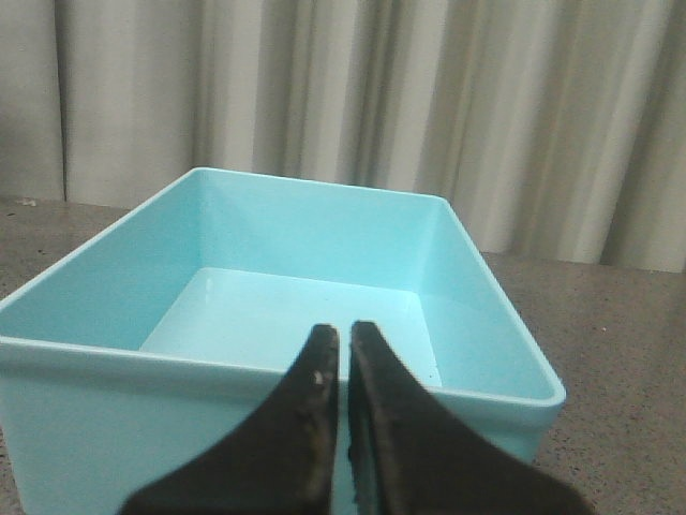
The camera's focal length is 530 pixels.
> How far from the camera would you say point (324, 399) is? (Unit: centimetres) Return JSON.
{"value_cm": 7.8}
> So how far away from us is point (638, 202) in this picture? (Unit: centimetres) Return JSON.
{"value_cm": 69.8}
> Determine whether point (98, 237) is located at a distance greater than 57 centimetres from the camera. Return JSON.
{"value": false}
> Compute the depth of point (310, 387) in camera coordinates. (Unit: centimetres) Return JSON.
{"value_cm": 8.2}
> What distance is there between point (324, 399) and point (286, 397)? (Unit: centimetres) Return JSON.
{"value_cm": 0.6}
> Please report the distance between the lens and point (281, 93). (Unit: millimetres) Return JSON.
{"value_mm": 646}
